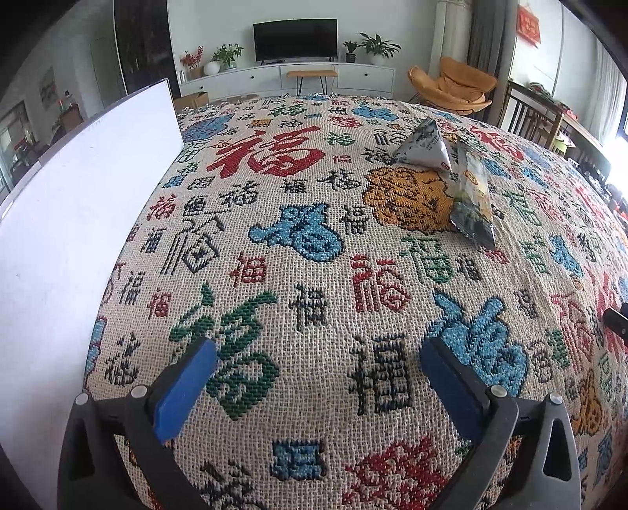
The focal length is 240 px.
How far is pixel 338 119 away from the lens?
28.9 cm

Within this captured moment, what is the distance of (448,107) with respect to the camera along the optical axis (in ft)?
4.222

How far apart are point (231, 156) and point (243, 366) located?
214 mm

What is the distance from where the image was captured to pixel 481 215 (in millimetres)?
154

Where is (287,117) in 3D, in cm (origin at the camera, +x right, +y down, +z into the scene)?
(-4.4, -22.5, 30.3)

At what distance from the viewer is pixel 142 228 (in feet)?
0.544

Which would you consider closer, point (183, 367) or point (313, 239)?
point (183, 367)

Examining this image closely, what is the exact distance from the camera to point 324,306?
0.414 ft

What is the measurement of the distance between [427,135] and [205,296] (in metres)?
0.230

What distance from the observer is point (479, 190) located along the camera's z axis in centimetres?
17.3

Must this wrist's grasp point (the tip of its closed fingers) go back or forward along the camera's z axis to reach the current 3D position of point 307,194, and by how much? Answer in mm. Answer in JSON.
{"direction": "forward", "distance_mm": 50}

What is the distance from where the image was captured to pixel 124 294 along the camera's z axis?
12.8 centimetres

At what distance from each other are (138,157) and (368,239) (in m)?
0.217

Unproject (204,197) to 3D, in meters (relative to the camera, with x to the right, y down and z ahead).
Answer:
(-0.095, -0.062, 0.181)

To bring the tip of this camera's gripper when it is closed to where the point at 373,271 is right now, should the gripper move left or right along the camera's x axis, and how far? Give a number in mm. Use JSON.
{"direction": "right", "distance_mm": 33}

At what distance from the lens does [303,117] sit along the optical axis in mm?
295

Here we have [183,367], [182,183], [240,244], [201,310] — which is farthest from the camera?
[182,183]

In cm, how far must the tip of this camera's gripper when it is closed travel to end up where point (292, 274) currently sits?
3.6

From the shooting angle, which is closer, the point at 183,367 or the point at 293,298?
the point at 183,367

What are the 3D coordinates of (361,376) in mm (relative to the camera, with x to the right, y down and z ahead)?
(21, 49, 104)

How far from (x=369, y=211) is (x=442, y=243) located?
0.190 feet

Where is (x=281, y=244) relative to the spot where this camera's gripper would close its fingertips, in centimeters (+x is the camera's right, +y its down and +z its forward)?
(-2.3, -5.1, 2.1)

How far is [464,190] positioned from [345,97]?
354mm

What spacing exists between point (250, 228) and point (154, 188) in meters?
0.139

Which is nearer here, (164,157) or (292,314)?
(292,314)

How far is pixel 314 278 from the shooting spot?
0.135 m

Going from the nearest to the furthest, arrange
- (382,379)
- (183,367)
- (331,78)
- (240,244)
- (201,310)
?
(183,367)
(382,379)
(201,310)
(240,244)
(331,78)
